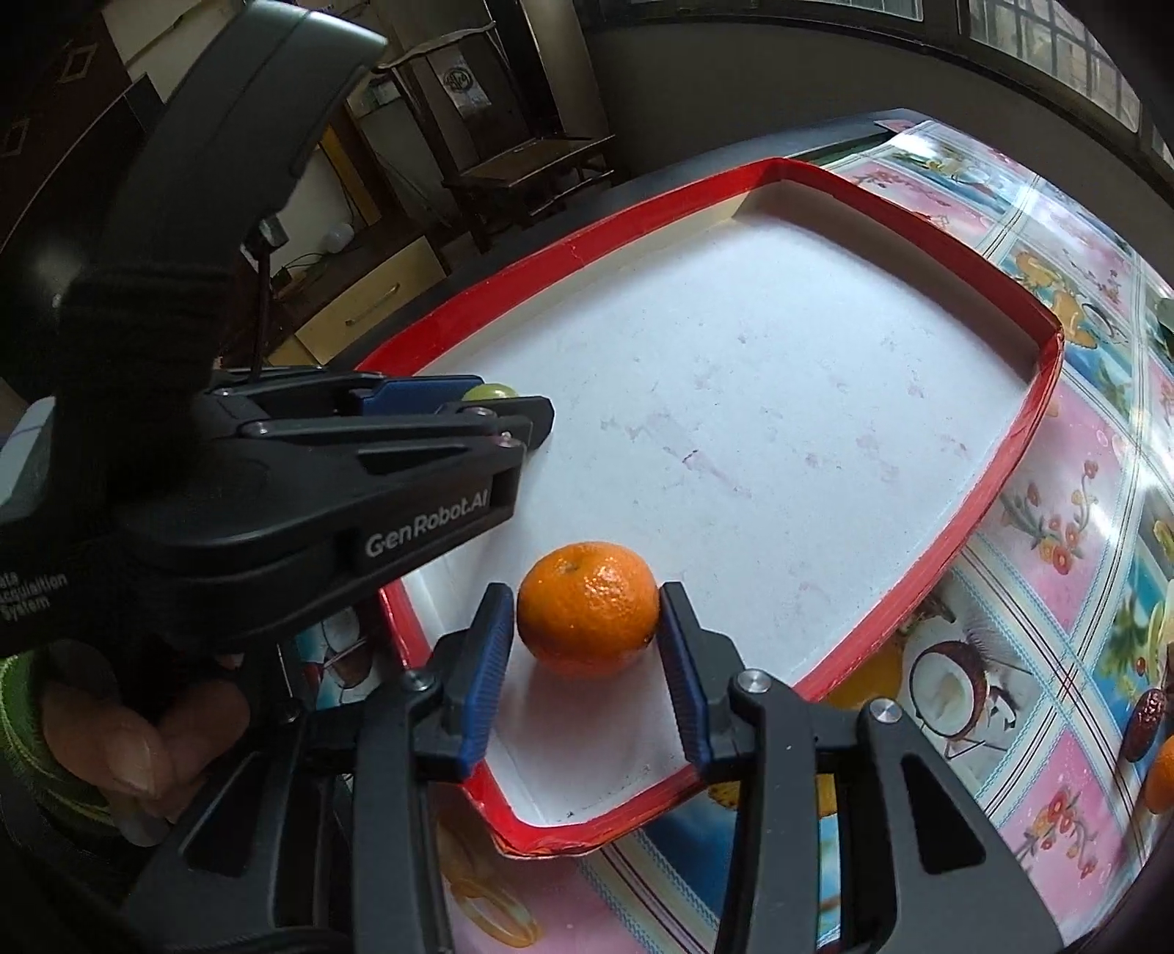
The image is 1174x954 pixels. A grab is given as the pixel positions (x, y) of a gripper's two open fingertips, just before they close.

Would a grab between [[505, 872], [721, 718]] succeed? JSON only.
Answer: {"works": true}

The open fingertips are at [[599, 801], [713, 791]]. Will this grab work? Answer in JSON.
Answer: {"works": false, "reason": "finger_hits_object"}

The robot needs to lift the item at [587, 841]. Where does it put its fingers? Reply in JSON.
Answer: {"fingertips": [[566, 784], [574, 868]]}

